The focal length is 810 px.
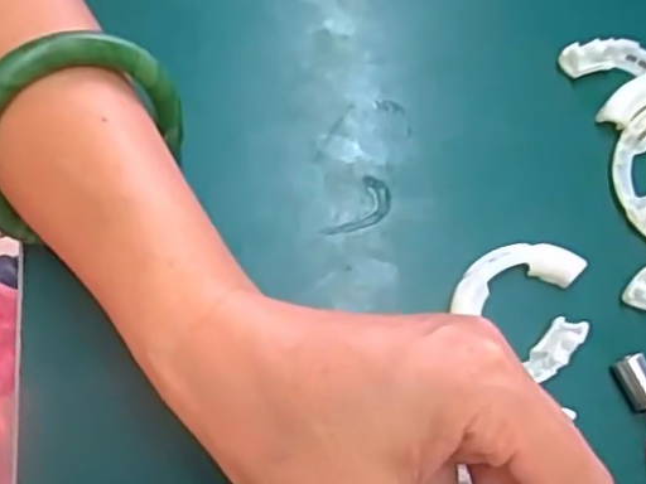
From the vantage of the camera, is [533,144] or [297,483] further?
[533,144]

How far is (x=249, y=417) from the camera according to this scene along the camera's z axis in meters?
0.222

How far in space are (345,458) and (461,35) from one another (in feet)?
0.649

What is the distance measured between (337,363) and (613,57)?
0.195 meters

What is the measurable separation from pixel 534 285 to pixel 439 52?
10.3 centimetres

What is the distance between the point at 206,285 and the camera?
0.238 meters

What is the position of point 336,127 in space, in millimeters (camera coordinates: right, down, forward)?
(5, -46, 327)

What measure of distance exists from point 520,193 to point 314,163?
3.23 inches

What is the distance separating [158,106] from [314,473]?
0.475 ft

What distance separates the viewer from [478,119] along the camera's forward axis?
33.1 cm

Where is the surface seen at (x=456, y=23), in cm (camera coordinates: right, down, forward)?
(5.5, -9.1, 34.0)

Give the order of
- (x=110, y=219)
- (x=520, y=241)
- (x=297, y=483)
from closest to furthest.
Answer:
1. (x=297, y=483)
2. (x=110, y=219)
3. (x=520, y=241)

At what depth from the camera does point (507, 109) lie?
334 mm

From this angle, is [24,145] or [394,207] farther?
[394,207]

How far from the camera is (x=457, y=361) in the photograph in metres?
0.212

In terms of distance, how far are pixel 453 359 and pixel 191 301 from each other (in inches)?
3.02

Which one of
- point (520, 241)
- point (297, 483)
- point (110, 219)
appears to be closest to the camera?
point (297, 483)

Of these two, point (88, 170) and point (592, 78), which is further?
point (592, 78)

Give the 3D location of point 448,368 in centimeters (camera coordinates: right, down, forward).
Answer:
(3.2, 3.3, 21.1)

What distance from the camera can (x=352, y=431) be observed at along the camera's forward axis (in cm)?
21.2

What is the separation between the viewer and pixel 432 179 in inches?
12.74

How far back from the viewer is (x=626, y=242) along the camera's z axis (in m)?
0.319

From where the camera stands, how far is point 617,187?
1.061 feet
